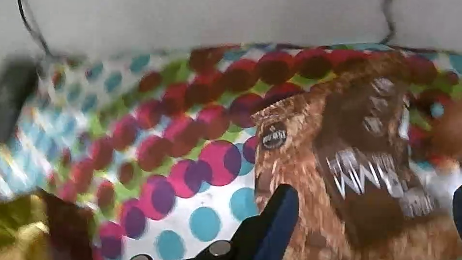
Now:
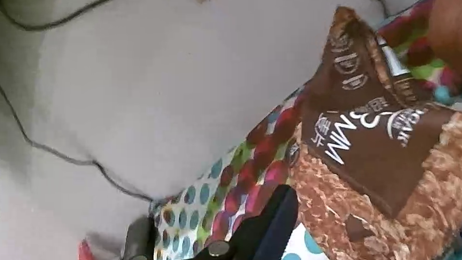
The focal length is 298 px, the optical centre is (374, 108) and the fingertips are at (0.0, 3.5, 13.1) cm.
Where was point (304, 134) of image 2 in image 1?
[319, 149]
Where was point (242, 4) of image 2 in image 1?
out of view
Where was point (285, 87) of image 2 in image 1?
[254, 34]
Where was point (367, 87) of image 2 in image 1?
[380, 136]
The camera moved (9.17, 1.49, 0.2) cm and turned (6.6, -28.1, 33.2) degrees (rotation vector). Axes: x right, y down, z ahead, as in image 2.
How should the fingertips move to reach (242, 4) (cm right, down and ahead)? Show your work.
Same point in image 1: out of view, so can't triangulate
Estimated depth ~ 19.6 cm
Right of the camera ~ -9.8 cm
Down from the camera ~ -7.7 cm
Offset = (right, down, depth) - fingertips = (-9.8, -7.7, 19.6) - (0.0, 3.5, 13.1) = (-9.8, -11.2, 6.5) cm
If I closed now, would that point be between the fingertips? no
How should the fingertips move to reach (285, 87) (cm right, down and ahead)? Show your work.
Same point in image 1: (254, 34)
Lens distortion: large, but it has little effect on this depth
Corrected for the turn = (254, 34) rotated by (-6.6, 28.1, -33.2) degrees = (390, 104)
Parallax in x = 390 - 285 = 105 px
Pixels from centre = 390 - 374 = 16 px
Depth = (focal length * move right - pixels from centre * move ahead) / parallax = (298 * 9.17 - 16 * 0.2) / 105 = (2732.66 - 3.2) / 105 = 2729.46 / 105 = 26.0 cm
Right of the camera ~ -8.1 cm
Down from the camera ~ -1.9 cm
Offset = (right, down, depth) - fingertips = (-8.1, -1.9, 26.0) - (0.0, 3.5, 13.1) = (-8.1, -5.4, 12.9) cm
If I closed now, would that point be between the fingertips? no
